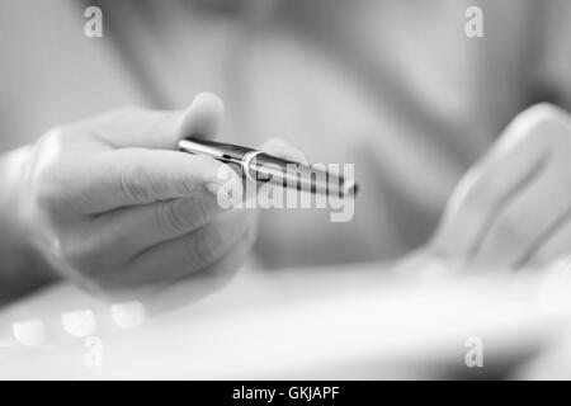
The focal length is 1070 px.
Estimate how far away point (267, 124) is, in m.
0.66
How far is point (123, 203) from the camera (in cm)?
62.2
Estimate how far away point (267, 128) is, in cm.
65.4
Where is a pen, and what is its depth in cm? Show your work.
Position in the image: (273, 168)
Edges: (179, 142), (355, 192)
Apparent size = sqrt((355 - 179)**2 + (192 - 142)**2) = 183 px
Actual size ~ 9.5 cm
Distance = focal length * actual size / apparent size = 1070 * 9.5 / 183 = 55.5 cm
